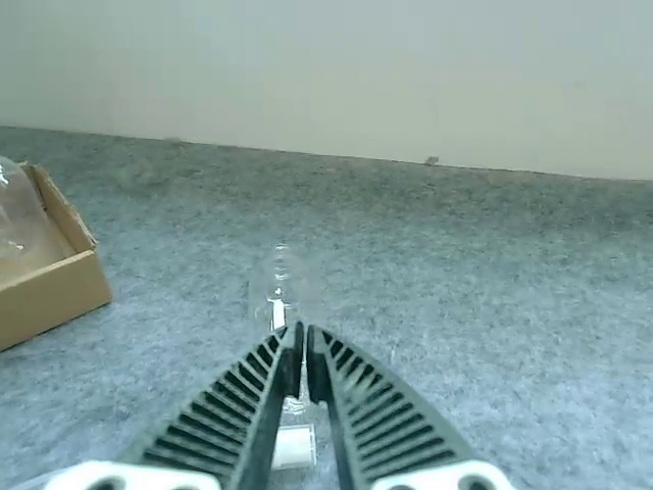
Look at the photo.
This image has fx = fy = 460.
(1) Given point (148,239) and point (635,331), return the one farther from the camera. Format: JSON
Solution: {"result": "point (148,239)"}
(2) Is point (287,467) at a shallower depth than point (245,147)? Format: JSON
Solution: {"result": true}
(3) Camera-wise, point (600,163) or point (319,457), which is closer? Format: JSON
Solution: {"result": "point (319,457)"}
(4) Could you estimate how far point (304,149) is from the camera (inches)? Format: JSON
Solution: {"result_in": 17.8}
